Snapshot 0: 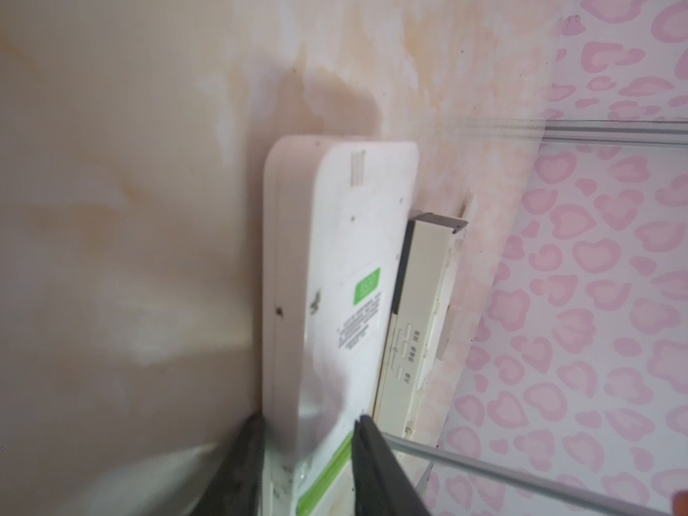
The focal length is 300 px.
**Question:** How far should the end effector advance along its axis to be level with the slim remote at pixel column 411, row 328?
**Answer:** 6.8 centimeters

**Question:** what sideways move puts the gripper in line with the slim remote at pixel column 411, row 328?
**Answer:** right by 5.9 centimeters

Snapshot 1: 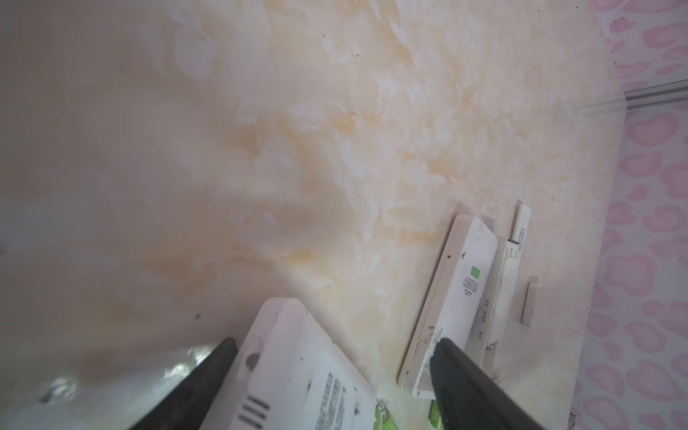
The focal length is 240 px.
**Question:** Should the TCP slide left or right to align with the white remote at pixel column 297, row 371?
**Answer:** left

